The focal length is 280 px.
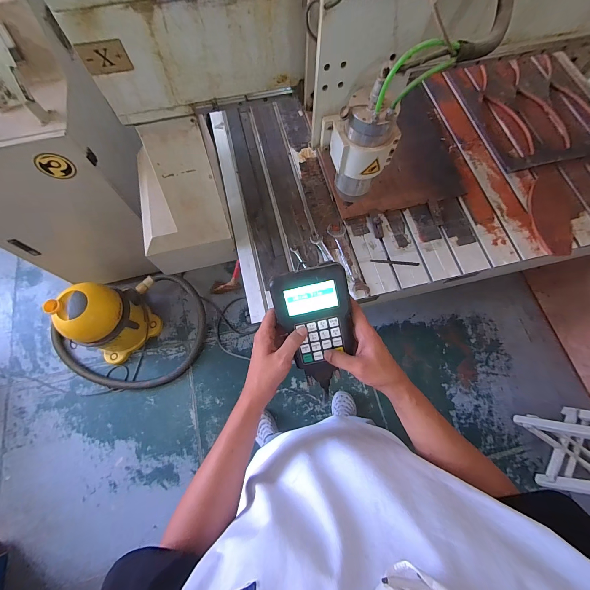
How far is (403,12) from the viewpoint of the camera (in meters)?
0.474

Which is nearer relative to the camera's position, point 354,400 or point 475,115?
point 475,115

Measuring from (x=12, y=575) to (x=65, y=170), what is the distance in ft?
5.575

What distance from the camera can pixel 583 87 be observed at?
1099 millimetres

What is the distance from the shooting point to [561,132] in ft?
3.400

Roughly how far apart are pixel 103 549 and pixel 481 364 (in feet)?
6.600

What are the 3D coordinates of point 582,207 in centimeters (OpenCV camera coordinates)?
(95.3, -28.9, 93.8)

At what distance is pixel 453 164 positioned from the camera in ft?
3.240

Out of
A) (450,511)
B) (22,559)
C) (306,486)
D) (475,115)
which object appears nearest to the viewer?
(450,511)

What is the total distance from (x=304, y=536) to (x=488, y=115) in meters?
1.410

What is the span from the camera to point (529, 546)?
0.229 m

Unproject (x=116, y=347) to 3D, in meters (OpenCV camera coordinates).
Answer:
(-0.899, 0.263, 1.427)

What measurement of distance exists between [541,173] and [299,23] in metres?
0.954

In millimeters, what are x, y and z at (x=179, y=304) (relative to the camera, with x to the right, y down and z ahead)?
(-654, 56, 1604)

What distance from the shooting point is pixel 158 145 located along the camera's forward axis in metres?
0.707

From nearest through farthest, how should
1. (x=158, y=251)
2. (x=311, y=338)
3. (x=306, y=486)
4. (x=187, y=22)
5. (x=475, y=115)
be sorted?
1. (x=306, y=486)
2. (x=311, y=338)
3. (x=187, y=22)
4. (x=158, y=251)
5. (x=475, y=115)

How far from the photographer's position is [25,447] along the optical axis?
4.520ft

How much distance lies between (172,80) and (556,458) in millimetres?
2015

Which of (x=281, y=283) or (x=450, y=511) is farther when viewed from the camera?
(x=281, y=283)

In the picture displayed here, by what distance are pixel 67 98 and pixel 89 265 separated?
0.892m

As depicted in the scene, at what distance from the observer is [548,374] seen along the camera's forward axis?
1481 millimetres

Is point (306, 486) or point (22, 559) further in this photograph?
point (22, 559)

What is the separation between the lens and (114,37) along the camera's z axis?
0.503m
